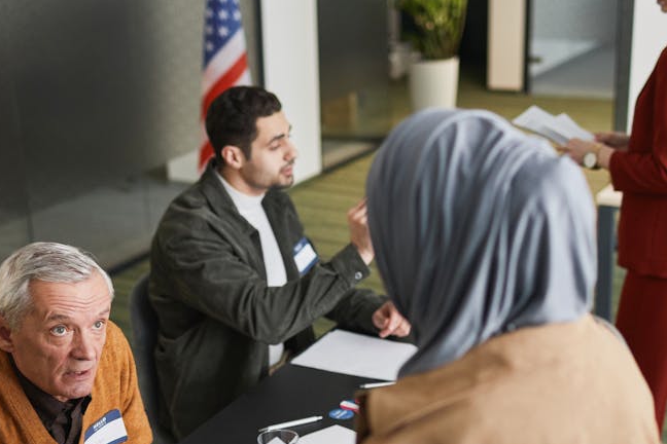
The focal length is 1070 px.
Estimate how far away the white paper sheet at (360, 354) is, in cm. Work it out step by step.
Opposite edges: (291, 362), (415, 347)
True span ≈ 31.4 cm
Span in the image = sqrt((415 - 291)^2 + (362 - 347)^2) = 125 px
Distance from the camera = focal length * true span / span in the image = 1070 * 31.4 / 125 = 268.8 cm
